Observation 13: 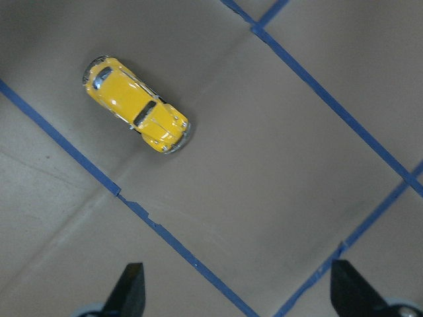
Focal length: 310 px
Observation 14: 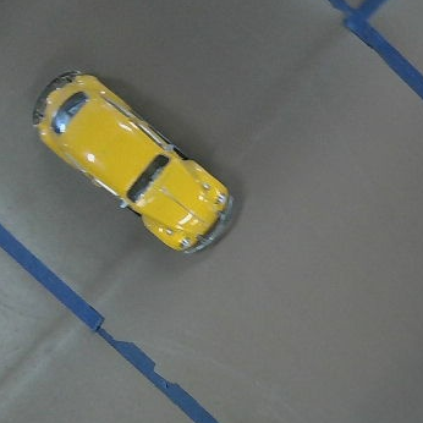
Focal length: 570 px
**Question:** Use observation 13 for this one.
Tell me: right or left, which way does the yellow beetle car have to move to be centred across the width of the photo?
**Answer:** right

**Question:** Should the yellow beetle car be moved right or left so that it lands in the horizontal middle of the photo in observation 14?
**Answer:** right

